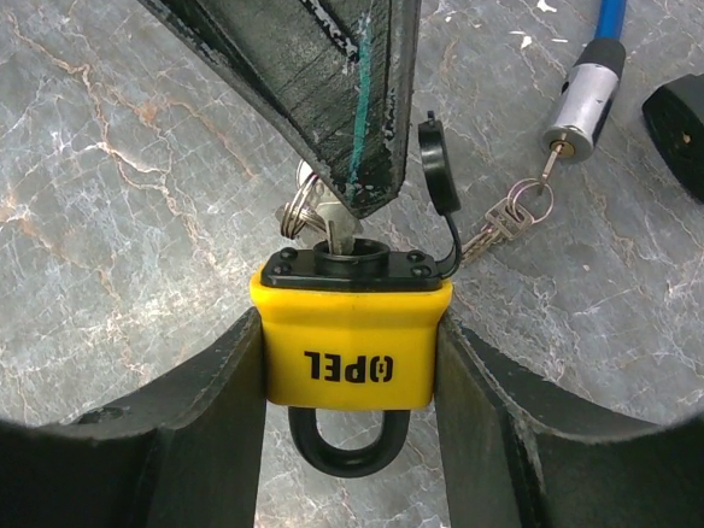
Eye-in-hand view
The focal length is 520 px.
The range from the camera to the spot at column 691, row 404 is 21.9 centimeters.
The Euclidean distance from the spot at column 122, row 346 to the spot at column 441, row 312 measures 16.9 centimeters.
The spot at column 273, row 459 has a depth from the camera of 22.1 centimeters.
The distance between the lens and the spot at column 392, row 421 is 14.3 centimeters.
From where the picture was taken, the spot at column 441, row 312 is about 12.5 centimeters away.
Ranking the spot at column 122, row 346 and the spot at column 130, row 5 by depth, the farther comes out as the spot at column 130, row 5.
